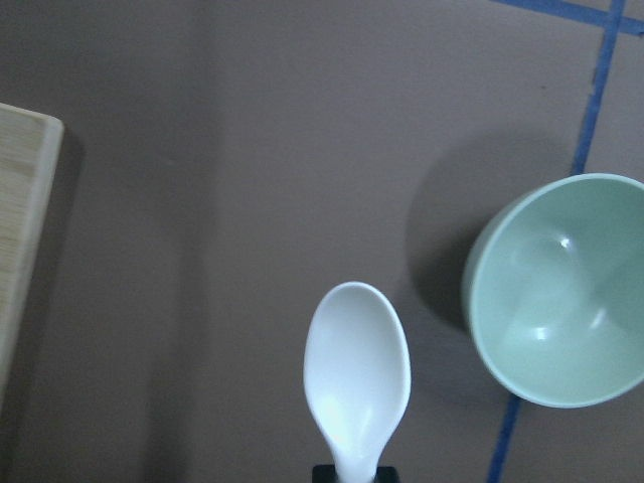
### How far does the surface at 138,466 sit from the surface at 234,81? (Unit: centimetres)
My estimate is 25.5 centimetres.

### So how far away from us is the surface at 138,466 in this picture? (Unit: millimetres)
307 millimetres, roughly.

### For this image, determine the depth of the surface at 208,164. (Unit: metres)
It's about 0.285 metres away.

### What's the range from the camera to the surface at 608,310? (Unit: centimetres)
About 30.5 centimetres.

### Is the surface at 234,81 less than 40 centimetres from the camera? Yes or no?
yes

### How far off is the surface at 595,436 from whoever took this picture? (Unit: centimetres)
Somewhere near 33.7 centimetres.

